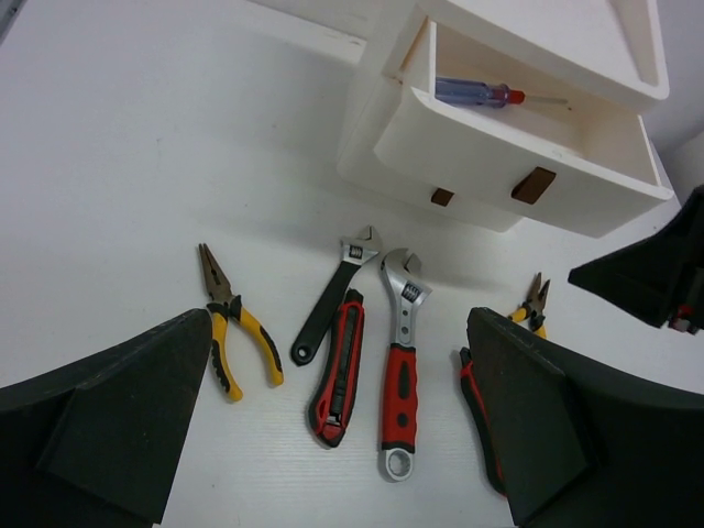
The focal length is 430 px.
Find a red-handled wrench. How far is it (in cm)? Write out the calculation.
Position in the image: (409, 292)
Opposite edges: (405, 249), (405, 479)
Apparent span = 479 - 249 = 230 px
Real span ~ 24.9 cm
Distance = focal length * real span / apparent span = 430 * 24.9 / 230 = 46.6 cm
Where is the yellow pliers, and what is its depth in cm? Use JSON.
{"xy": [226, 305], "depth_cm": 41.3}
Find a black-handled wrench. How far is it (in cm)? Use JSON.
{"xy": [360, 248], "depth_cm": 49.8}
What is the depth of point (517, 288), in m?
0.567
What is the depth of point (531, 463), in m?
0.097
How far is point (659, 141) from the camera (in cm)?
87.6
